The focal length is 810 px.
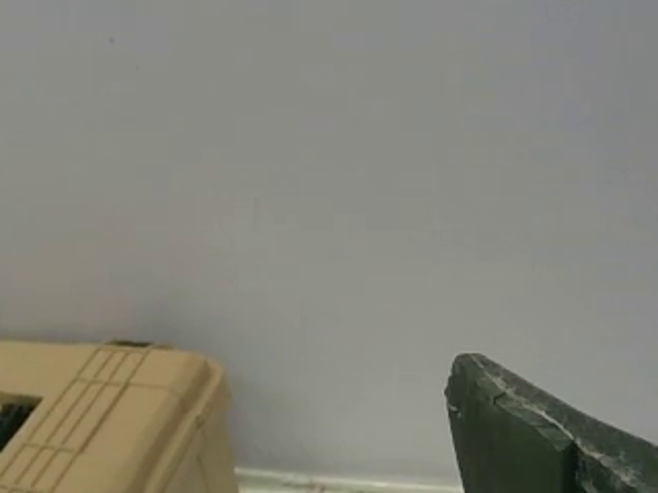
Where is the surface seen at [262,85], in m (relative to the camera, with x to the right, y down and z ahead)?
(-0.056, -0.132, 0.661)

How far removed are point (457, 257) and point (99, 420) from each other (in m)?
0.341

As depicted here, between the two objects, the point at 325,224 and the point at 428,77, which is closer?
the point at 428,77

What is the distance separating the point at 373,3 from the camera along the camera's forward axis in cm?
61.0

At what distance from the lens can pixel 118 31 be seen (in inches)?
25.88

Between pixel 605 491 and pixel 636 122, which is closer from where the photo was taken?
pixel 605 491

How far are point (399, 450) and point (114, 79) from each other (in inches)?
18.51

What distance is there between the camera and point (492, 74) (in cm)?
62.5

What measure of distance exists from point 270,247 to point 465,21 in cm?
26.6

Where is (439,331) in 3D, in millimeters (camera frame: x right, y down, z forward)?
(100, 79, 762)

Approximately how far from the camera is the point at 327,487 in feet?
2.828

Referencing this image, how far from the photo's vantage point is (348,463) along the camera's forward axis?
2.863 ft

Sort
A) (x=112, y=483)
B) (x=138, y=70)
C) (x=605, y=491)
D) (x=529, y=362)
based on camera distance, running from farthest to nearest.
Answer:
(x=529, y=362), (x=138, y=70), (x=112, y=483), (x=605, y=491)

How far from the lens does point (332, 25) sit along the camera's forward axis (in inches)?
24.55

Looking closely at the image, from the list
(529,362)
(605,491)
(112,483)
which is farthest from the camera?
(529,362)

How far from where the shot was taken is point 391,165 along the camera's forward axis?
680mm

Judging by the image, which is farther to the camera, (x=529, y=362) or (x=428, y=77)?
(x=529, y=362)

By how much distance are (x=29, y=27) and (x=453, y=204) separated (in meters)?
0.389

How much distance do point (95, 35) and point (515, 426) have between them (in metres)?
0.624

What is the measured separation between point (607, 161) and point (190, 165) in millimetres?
344

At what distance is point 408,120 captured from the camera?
657 millimetres

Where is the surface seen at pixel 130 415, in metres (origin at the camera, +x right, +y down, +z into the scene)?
(-0.171, 0.146, 0.676)

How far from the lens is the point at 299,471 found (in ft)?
2.921
